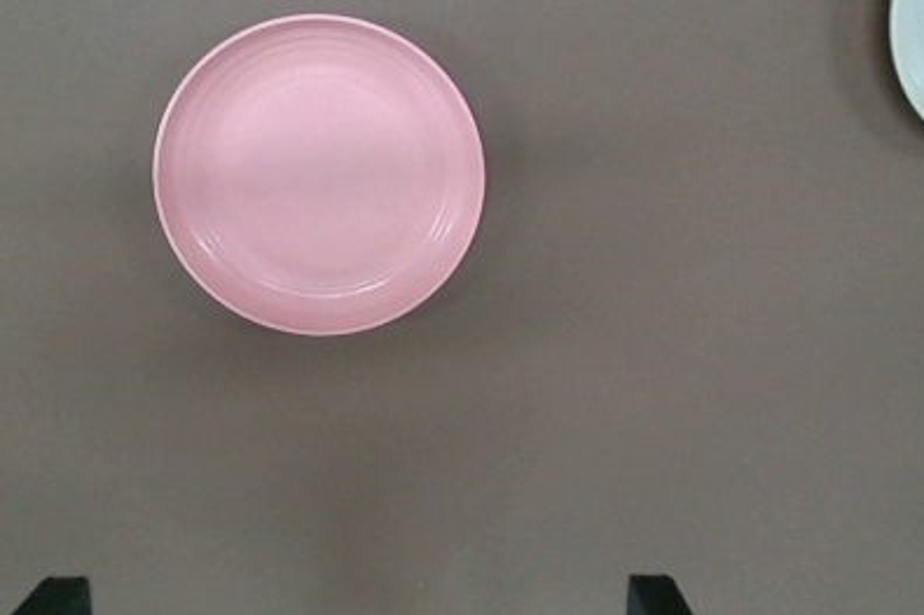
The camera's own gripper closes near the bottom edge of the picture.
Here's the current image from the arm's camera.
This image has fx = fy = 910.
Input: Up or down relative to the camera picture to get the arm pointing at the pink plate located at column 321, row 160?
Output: up
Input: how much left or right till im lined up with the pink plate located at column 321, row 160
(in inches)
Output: left 2.0in
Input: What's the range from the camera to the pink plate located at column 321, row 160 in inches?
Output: 22.2in
